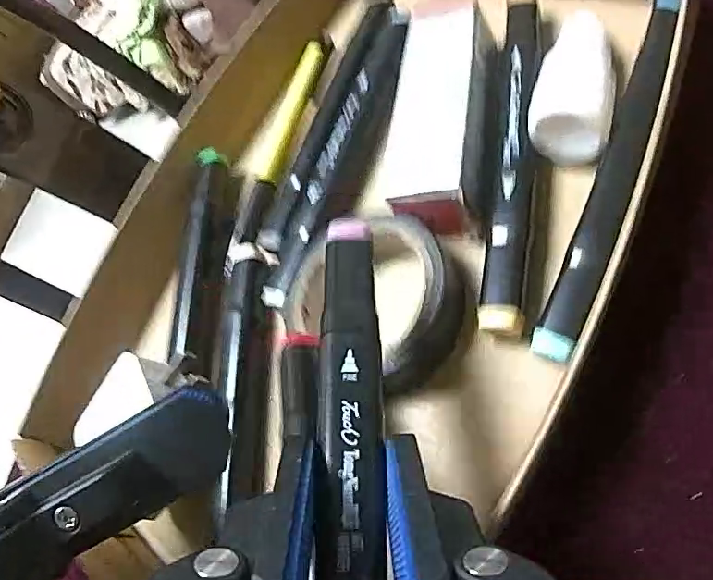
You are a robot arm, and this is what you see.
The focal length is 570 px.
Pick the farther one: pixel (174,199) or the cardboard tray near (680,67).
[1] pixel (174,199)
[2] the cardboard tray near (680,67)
1
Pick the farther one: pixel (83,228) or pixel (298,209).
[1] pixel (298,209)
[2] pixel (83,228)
2
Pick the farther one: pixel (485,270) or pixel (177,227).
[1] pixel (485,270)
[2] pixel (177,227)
2
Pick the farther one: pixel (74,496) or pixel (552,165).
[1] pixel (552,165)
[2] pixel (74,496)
1
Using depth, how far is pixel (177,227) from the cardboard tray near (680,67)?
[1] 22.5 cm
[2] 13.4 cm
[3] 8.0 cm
1
